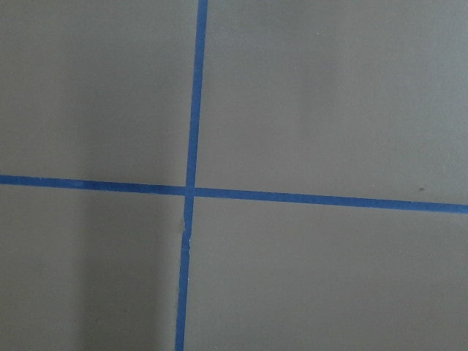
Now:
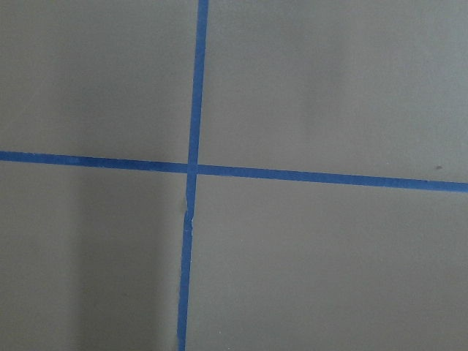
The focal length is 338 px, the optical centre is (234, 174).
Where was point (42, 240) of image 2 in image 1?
[47, 260]
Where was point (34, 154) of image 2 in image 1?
[40, 178]
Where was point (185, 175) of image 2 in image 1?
[183, 197]
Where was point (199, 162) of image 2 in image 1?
[196, 185]
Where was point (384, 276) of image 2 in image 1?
[372, 292]
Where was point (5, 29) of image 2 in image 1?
[15, 62]
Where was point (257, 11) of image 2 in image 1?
[250, 45]
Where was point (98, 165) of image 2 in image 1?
[101, 188]
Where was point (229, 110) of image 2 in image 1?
[225, 136]
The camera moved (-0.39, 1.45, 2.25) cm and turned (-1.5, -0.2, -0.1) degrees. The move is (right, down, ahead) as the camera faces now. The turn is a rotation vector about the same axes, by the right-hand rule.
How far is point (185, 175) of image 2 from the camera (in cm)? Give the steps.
Match in image 1: (183, 197)
Lens distortion: small
Without the rotation = (183, 197) rotated by (1.5, 0.2, 0.1) degrees = (184, 188)
Shift in y = 188 - 175 = 13 px
Pixels from centre = 188 - 174 = 14 px
Depth = (focal length * move down - pixels from centre * move ahead) / shift = (338 * 1.45 - 14 * 2.25) / 13 = (490.1 - 31.5) / 13 = 458.6 / 13 = 35.3 cm
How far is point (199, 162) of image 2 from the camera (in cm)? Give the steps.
Match in image 1: (196, 185)
Lens distortion: small
Without the rotation = (196, 185) rotated by (1.5, 0.2, 0.1) degrees = (197, 176)
Shift in y = 176 - 162 = 14 px
Pixels from centre = 176 - 174 = 2 px
Depth = (focal length * move down - pixels from centre * move ahead) / shift = (338 * 1.45 - 2 * 2.25) / 14 = (490.1 - 4.5) / 14 = 485.6 / 14 = 34.7 cm
